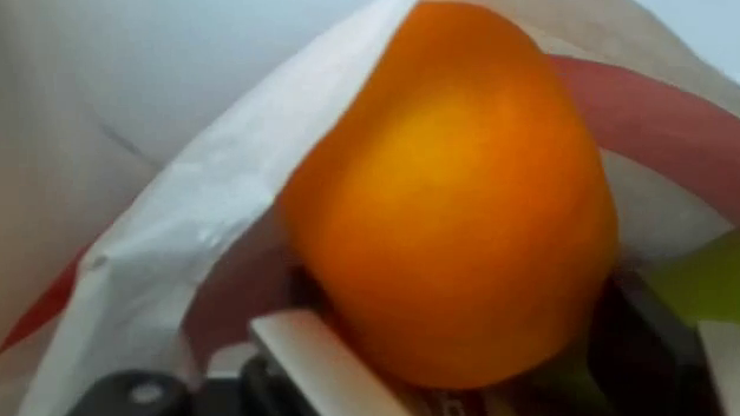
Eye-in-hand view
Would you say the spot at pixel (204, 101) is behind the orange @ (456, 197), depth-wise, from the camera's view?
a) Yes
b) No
a
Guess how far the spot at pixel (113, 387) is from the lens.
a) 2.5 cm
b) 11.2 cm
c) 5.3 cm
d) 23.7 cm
b
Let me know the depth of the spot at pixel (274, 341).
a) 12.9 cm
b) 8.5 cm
a
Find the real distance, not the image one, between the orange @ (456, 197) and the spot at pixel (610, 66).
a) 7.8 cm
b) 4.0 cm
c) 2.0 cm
a
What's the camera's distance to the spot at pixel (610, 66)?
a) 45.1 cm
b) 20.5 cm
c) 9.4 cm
b
